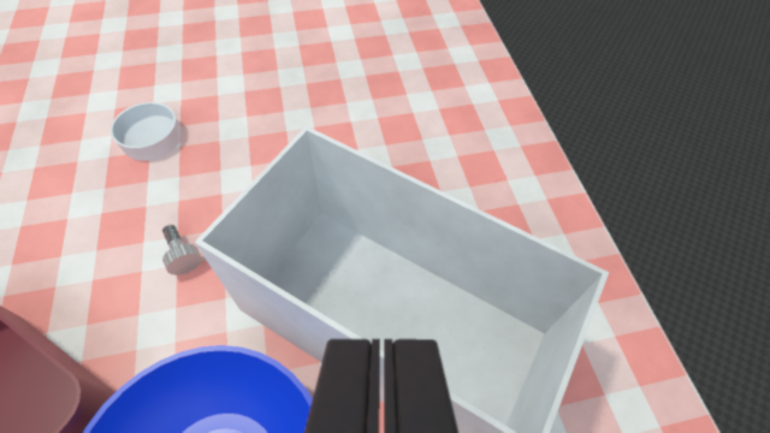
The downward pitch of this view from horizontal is 57°.
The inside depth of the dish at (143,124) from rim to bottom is 13 mm.
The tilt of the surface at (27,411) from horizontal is 0°.
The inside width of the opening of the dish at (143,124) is 48 mm.
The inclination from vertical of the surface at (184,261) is 1°.
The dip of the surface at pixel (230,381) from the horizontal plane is 50°.
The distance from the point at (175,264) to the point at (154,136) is 139 mm.
